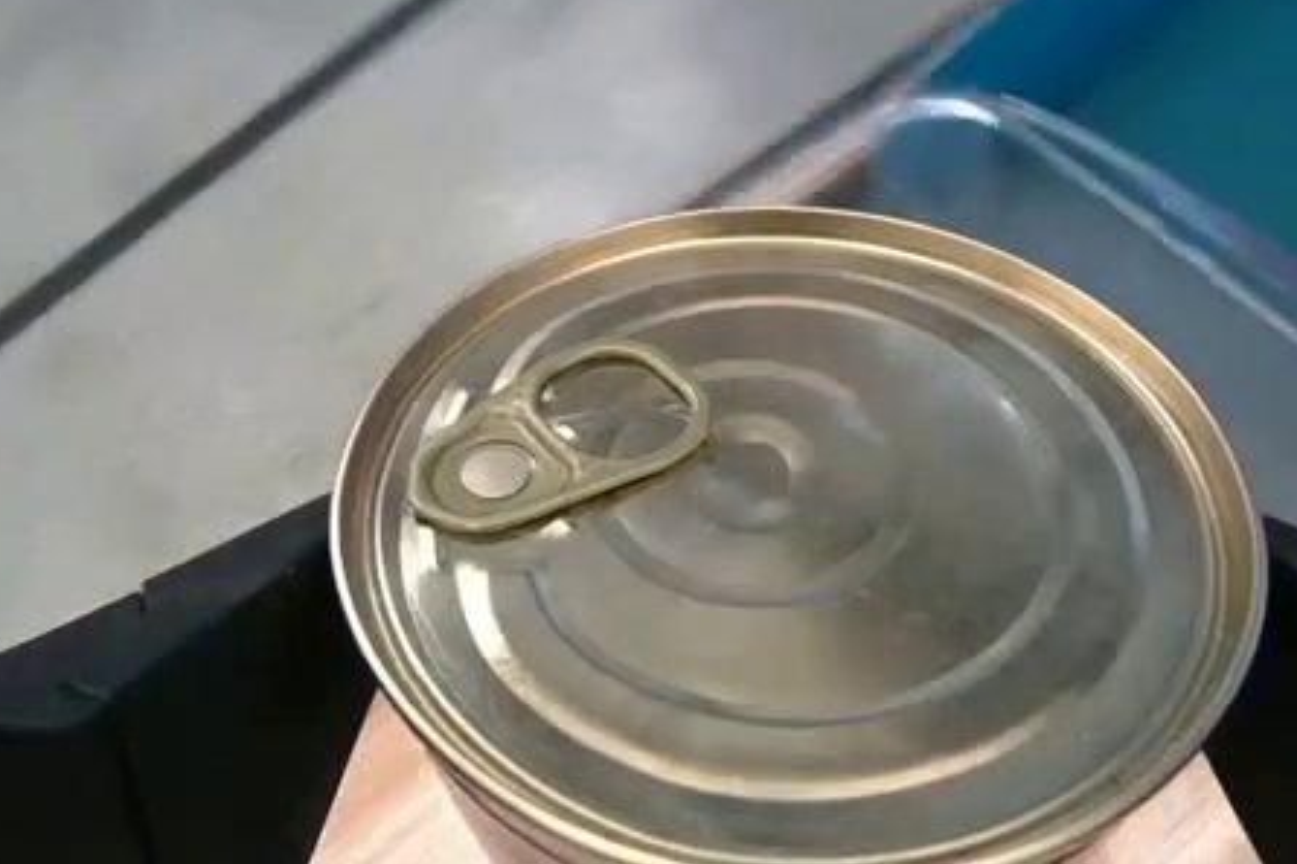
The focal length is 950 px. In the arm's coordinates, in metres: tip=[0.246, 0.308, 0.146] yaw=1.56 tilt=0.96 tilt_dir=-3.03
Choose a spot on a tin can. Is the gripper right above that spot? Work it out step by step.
Tin can: pixel (798, 545)
Spot straight below the gripper: (748, 517)
Error right in the picture ~ 0.006 m
Error up in the picture ~ -0.013 m
Picture right, in the arm's axes = (cos(yaw), sin(yaw)) = (cos(1.56), sin(1.56)) = (0.011, 1.000)
Picture up, in the arm's axes = (-sin(yaw), cos(yaw)) = (-1.000, 0.011)
Move = error right * picture right + error up * picture up = 0.006 * (0.011, 1.000) + (-0.013) * (-1.000, 0.011) = (0.013, 0.006) m
New position = tip + move = (0.246, 0.308) + (0.013, 0.006) = (0.259, 0.314) m
Length of the move = sqrt(0.013**2 + 0.006**2) = 0.014 m
Lined up (within 0.02 m)? 0.014 < 0.02, so yes
